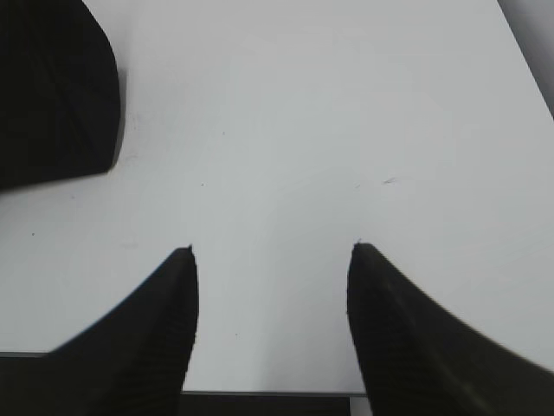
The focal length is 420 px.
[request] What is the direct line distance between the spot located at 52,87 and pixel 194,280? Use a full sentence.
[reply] The Euclidean distance from the spot located at 52,87 to pixel 194,280 measures 0.291 meters.
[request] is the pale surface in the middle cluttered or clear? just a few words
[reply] mostly clear
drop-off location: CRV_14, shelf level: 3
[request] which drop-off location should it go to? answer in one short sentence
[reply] it should go to drop-off location CRV_14.
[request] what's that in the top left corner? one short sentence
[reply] it's a black object with a slightly curved edge, cut off by the frame so i can't tell exactly what it is.
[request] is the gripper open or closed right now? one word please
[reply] open
